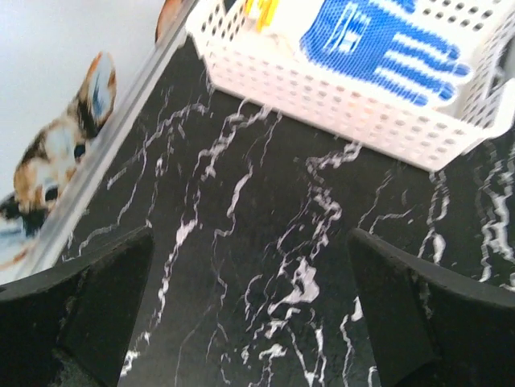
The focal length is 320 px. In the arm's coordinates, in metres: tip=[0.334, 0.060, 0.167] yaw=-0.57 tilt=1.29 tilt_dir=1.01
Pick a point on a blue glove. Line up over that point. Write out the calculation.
Blue glove: at (365, 40)
Where the gripper would land: (255, 284)
Offset right in the image ≈ 0.120 m
Offset up in the image ≈ 0.250 m
Image right, in the arm's axes = (cos(yaw), sin(yaw)) = (cos(-0.57), sin(-0.57)) = (0.842, -0.540)
Image up, in the arm's axes = (-sin(yaw), cos(yaw)) = (0.540, 0.842)
Move = offset right × image right + offset up × image up = 0.120 × (0.842, -0.540) + 0.250 × (0.540, 0.842) = (0.236, 0.146) m
New position = tip + move = (0.334, 0.060) + (0.236, 0.146) = (0.570, 0.206) m
Length of the move = √(0.236² + 0.146²) = 0.278 m
Lined up before the move (within 0.02 m)? 0.278 ≥ 0.02, so no
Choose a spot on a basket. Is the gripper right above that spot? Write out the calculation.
Basket: at (247, 68)
Where the gripper would land: (255, 284)
Offset right in the image ≈ -0.007 m
Offset up in the image ≈ 0.201 m
Image right, in the arm's axes = (cos(yaw), sin(yaw)) = (cos(-0.57), sin(-0.57)) = (0.842, -0.540)
Image up, in the arm's axes = (-sin(yaw), cos(yaw)) = (0.540, 0.842)
Move = offset right × image right + offset up × image up = -0.007 × (0.842, -0.540) + 0.201 × (0.540, 0.842) = (0.103, 0.173) m
New position = tip + move = (0.334, 0.060) + (0.103, 0.173) = (0.437, 0.233) m
Length of the move = √(0.103² + 0.173²) = 0.201 m
Lined up (within 0.02 m)? 0.201 ≥ 0.02, so no
